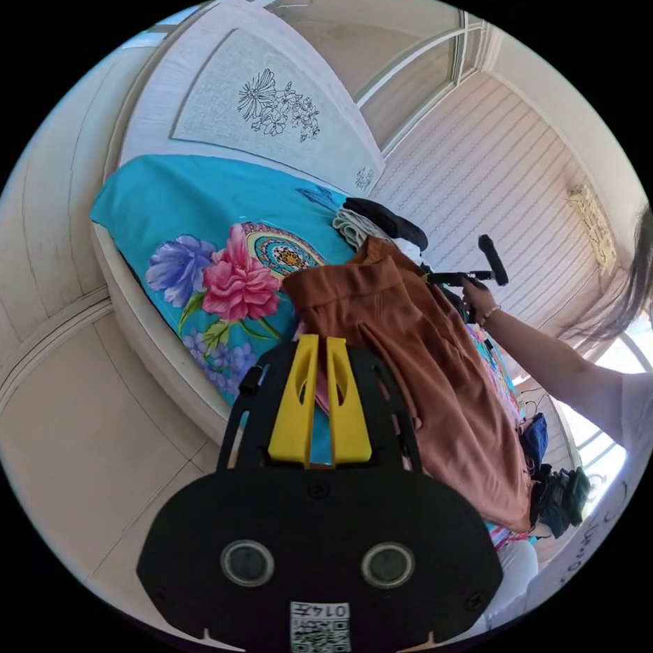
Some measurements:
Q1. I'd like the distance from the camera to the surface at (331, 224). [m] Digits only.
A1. 0.62

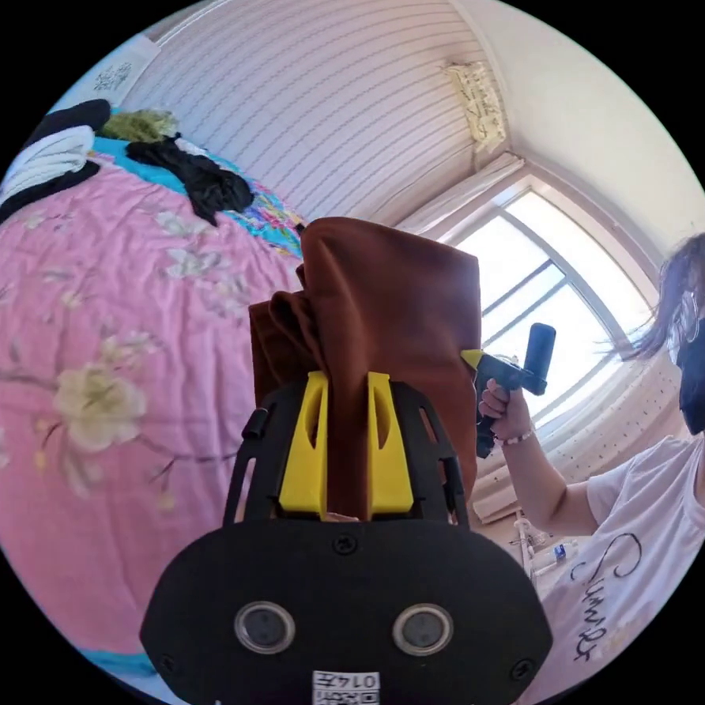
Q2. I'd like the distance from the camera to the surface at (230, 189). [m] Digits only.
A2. 0.67

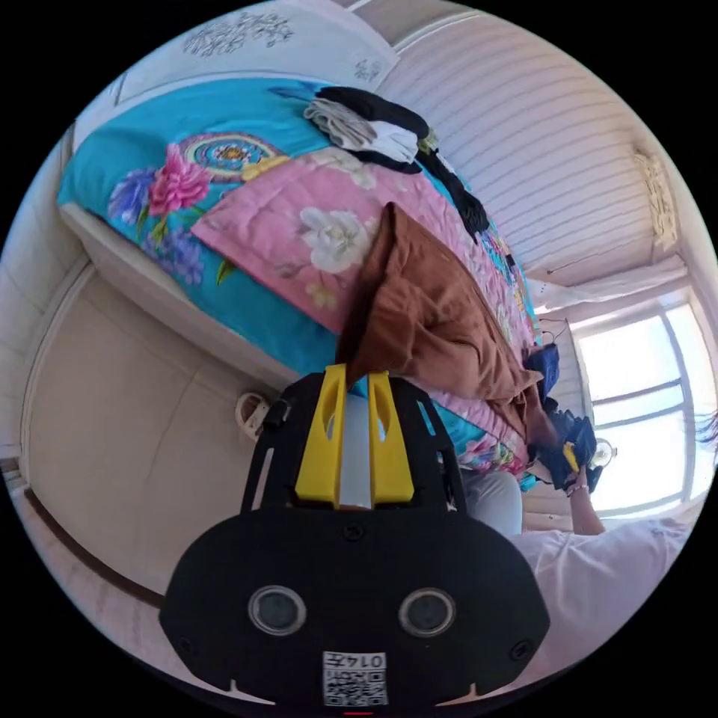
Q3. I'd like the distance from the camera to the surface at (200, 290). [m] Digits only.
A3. 0.20

